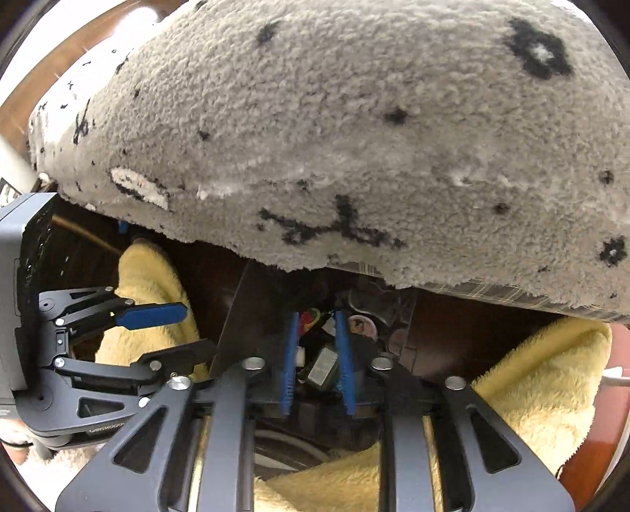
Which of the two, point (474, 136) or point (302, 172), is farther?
point (302, 172)

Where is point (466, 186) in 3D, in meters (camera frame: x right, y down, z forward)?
(0.066, -0.031, 0.086)

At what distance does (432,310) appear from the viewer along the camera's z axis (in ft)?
0.95

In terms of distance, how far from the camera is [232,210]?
171 mm

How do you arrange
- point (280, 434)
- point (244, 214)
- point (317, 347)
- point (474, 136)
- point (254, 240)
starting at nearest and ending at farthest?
1. point (474, 136)
2. point (244, 214)
3. point (254, 240)
4. point (280, 434)
5. point (317, 347)

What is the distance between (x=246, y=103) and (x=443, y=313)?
0.31 meters

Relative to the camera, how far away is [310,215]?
15.0 cm

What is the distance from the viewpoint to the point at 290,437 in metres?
0.31

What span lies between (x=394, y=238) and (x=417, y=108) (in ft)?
0.26

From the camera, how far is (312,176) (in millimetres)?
118

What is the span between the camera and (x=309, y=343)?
40.5 centimetres

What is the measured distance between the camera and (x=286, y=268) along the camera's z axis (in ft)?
0.74

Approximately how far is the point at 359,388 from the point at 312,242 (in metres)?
0.13

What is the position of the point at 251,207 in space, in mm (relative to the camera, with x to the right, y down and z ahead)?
(-43, -35, 160)

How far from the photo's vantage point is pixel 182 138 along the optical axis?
4.54 inches

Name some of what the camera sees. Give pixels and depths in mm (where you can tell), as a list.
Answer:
- trash [323, 366]: 370 mm
- yellow plush cloth [543, 377]
- bin [252, 315]

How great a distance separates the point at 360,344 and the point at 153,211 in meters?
0.25

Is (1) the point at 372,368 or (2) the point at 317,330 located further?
(2) the point at 317,330
